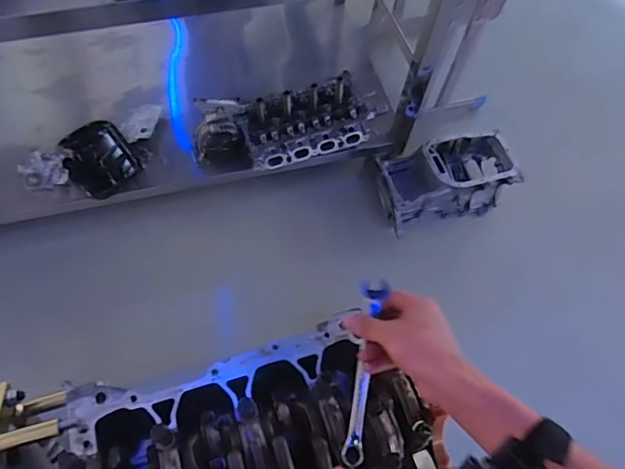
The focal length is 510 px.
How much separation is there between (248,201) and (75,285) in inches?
26.80

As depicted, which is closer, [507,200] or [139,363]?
[139,363]

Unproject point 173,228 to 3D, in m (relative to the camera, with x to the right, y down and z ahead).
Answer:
(-0.520, -0.024, 1.893)

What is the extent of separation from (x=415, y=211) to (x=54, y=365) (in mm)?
1332

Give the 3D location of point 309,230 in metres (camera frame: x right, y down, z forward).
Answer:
(-0.013, -0.016, 1.933)

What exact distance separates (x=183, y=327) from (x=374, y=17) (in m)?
1.384

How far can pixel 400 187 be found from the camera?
168.6cm

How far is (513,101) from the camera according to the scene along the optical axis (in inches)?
88.44

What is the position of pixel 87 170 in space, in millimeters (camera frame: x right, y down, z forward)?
(-690, -198, 1542)

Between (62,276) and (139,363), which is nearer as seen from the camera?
(62,276)

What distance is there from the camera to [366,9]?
1.913 m

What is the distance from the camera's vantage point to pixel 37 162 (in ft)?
4.686

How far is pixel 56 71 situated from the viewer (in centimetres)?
176.5

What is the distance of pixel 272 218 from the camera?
1.926 metres

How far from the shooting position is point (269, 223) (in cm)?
193.5

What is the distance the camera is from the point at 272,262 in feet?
6.505

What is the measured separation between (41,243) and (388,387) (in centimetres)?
148.8

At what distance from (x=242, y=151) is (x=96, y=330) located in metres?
0.872

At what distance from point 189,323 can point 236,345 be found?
205 mm

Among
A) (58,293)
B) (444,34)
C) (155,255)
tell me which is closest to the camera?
(444,34)

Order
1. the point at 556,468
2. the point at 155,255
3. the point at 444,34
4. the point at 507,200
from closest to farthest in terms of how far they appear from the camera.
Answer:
1. the point at 556,468
2. the point at 444,34
3. the point at 155,255
4. the point at 507,200

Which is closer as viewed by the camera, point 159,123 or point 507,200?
point 159,123

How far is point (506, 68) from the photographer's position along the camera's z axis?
216.6 cm
